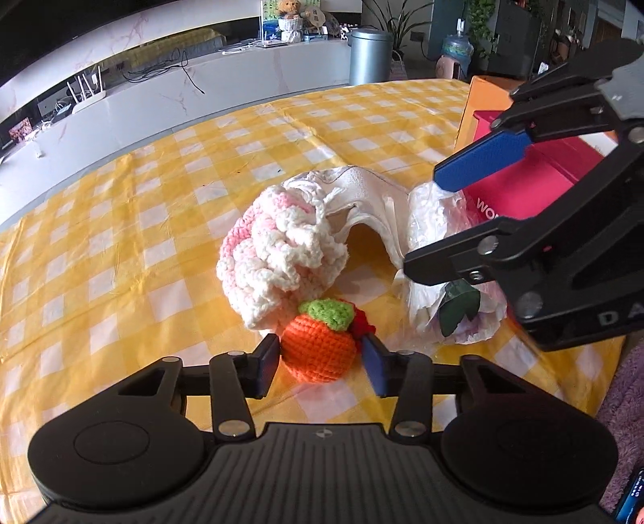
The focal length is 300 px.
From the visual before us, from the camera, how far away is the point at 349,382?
168mm

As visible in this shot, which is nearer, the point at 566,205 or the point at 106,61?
the point at 566,205

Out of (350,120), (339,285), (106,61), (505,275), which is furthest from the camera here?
(106,61)

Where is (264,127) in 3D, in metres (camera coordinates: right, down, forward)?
(-0.080, -0.189, 0.365)

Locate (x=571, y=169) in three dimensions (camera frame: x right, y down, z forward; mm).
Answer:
(146, -58, 125)

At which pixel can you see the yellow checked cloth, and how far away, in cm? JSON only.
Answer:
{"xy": [141, 226], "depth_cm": 24.8}

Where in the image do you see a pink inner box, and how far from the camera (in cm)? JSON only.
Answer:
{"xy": [535, 173], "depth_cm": 13.6}

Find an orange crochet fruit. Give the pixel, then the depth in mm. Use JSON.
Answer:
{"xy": [318, 351], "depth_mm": 143}

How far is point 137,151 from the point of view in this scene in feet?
1.14

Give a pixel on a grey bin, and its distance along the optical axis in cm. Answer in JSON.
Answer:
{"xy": [370, 53], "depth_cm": 135.2}

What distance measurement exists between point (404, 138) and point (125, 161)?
0.38 metres

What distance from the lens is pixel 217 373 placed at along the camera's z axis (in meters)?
0.09

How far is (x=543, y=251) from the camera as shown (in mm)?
69

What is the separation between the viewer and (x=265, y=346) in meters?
0.13

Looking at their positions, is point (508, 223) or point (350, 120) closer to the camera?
point (508, 223)

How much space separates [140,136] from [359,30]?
1.32m

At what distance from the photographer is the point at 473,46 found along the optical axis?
75.80 inches

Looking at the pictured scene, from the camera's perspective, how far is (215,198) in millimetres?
270

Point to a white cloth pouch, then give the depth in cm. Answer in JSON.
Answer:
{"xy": [370, 202], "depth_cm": 18.1}

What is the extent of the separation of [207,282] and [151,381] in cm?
13.6

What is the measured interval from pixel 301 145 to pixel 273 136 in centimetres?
4.5

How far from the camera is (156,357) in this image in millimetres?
171
